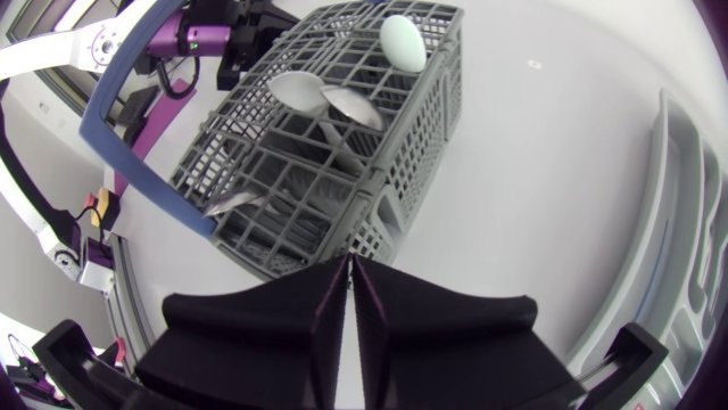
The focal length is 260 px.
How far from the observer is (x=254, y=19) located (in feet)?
0.703

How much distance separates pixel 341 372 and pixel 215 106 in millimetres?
467

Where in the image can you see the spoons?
[355, 107]

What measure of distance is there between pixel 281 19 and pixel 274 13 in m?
0.013

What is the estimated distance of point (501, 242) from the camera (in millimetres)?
184

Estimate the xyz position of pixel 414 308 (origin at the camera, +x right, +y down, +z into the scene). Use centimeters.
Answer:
(1.3, 2.4, 4.8)

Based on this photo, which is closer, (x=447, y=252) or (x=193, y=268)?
(x=447, y=252)

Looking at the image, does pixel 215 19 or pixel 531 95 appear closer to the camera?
pixel 215 19

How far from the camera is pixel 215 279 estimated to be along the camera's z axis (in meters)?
0.252

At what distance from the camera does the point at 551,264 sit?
160 mm

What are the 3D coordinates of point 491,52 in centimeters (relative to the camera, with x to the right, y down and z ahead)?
(18.7, -18.8, 27.6)

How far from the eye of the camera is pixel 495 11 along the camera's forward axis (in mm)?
320

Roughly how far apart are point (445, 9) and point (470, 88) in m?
0.123

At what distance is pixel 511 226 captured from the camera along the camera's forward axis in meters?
0.186

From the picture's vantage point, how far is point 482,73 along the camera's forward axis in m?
0.265

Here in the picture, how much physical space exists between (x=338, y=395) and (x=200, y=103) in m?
0.552

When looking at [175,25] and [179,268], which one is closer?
[175,25]

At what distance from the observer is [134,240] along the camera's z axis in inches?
13.56
